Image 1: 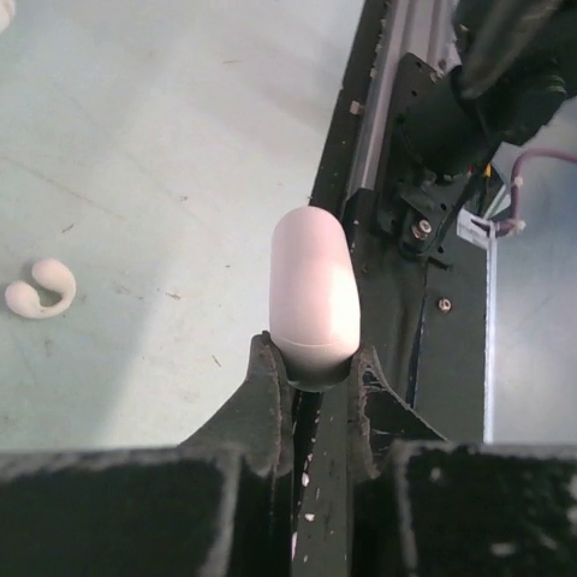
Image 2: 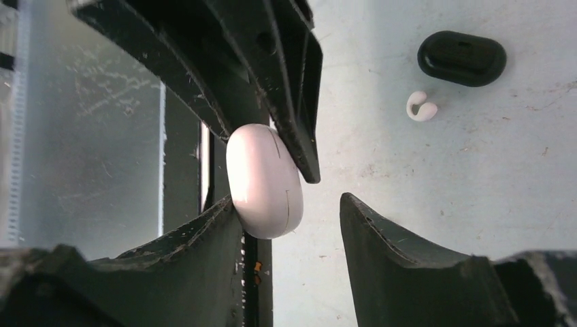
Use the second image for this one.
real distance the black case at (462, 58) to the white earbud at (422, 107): 4.8 centimetres.
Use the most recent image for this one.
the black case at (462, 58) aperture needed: 3.9 centimetres.
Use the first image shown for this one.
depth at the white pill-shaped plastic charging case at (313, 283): 13.1 centimetres.
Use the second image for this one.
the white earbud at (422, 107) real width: 2.7 centimetres.
